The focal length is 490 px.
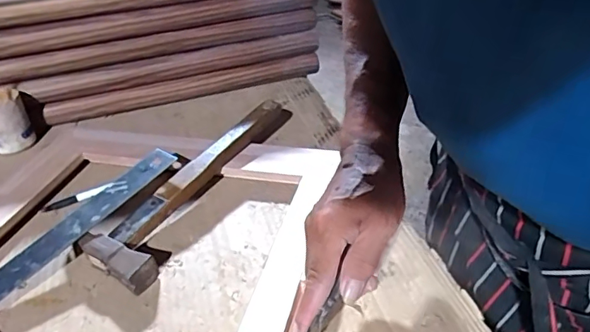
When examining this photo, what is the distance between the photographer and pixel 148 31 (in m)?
0.759

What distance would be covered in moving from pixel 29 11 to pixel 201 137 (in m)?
0.294

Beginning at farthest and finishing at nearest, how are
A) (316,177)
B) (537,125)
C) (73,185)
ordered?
1. (73,185)
2. (316,177)
3. (537,125)

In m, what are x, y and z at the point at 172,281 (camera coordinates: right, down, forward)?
(-0.124, 0.116, 0.495)

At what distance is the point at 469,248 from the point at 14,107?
642mm

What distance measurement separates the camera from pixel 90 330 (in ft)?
1.476

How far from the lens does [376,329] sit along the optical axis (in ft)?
1.411

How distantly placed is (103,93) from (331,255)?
21.27 inches

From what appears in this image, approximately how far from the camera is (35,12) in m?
0.690

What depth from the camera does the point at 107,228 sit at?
521 millimetres

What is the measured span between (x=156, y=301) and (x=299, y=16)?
52.6 cm

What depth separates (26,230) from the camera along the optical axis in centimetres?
58.0

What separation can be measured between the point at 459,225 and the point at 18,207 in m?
0.519

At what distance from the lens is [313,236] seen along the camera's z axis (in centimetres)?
40.3

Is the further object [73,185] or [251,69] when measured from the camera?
[251,69]

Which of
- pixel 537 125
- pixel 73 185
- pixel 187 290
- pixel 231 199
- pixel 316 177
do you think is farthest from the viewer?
pixel 231 199

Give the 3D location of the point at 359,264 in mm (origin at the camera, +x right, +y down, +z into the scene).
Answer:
(51, 79, 393)

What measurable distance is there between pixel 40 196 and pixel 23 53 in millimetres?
244

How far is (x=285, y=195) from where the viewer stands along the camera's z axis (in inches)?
36.48

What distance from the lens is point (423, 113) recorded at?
39.9 centimetres

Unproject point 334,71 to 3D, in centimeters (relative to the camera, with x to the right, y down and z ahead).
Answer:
(7.0, -16.8, 87.1)

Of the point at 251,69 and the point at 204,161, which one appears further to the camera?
the point at 251,69

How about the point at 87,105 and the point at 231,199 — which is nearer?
the point at 87,105
